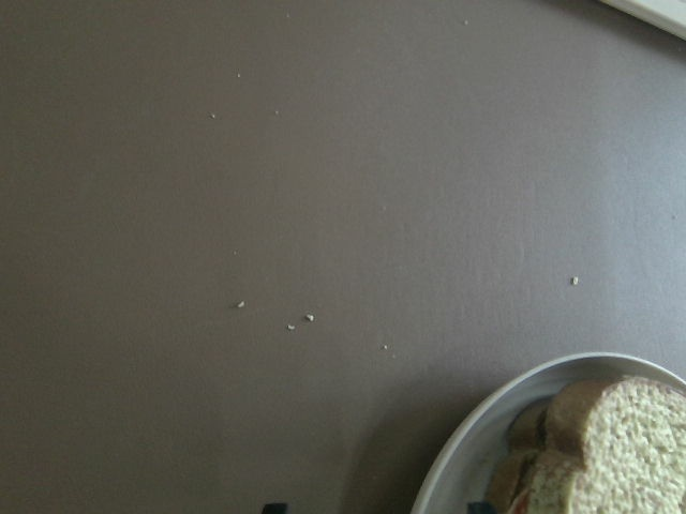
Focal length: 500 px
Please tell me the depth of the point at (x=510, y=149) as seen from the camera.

25.5 cm.

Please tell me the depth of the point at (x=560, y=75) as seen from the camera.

27.7 cm.

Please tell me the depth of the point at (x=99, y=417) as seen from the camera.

17.1 cm.

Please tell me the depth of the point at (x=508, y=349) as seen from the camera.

23.2 cm.

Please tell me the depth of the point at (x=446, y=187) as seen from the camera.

23.7 cm.

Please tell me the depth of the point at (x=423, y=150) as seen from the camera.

23.7 cm.

